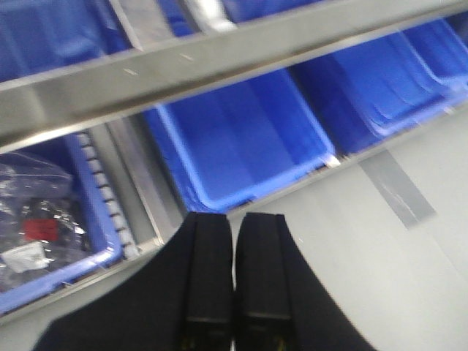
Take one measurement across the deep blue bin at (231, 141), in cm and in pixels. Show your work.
True size ≈ 35.7 cm
Opposite edges: (170, 170), (307, 106)
Size in the image = √((307 − 170)² + (170 − 106)²) = 151 px
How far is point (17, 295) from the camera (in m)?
0.651
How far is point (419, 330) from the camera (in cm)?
102.9
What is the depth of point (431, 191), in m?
1.255
